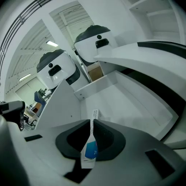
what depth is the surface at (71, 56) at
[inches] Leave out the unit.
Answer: 42.1
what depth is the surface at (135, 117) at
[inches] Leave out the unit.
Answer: 6.3
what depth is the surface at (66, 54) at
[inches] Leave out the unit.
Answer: 22.9
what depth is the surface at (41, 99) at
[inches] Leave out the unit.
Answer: 40.8
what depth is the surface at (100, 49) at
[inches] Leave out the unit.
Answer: 20.4
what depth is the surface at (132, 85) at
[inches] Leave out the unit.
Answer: 7.8
